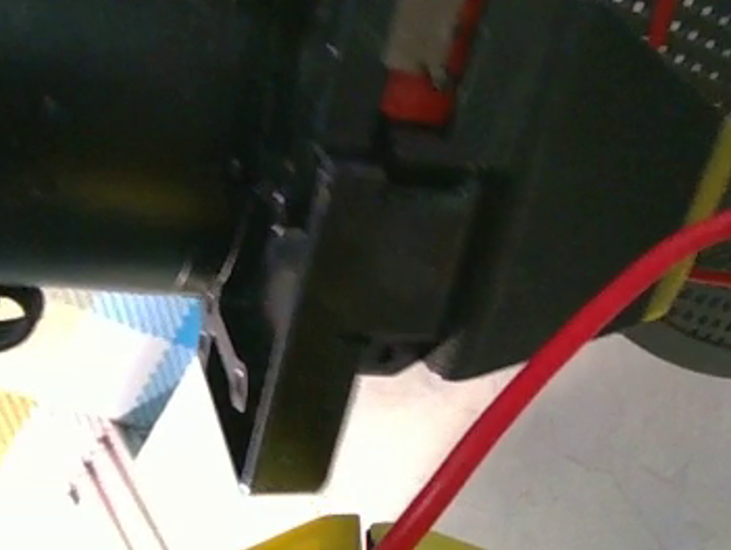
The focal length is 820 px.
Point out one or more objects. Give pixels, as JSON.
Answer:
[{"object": "red cable", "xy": [532, 380]}]

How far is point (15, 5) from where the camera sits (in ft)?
0.286

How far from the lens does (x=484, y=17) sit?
8.0 centimetres

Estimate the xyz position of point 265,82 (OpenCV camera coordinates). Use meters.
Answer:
(-0.012, -0.023, 0.098)

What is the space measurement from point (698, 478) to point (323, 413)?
33.4cm

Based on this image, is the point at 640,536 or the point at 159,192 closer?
the point at 159,192

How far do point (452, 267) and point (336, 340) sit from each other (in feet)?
0.049

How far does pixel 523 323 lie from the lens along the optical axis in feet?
0.388

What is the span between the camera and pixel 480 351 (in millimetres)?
118

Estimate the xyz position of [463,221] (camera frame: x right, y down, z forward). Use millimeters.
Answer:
(10, -6, 87)

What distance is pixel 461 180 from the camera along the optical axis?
88 mm

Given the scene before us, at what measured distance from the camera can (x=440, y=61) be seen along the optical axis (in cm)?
8.2

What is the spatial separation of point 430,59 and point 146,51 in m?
0.034

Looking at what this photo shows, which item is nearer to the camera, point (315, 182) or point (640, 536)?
point (315, 182)

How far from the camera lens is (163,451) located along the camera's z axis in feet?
2.211

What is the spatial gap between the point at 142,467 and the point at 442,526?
1.057ft

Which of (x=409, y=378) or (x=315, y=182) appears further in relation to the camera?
(x=409, y=378)

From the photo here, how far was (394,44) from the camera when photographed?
0.079m
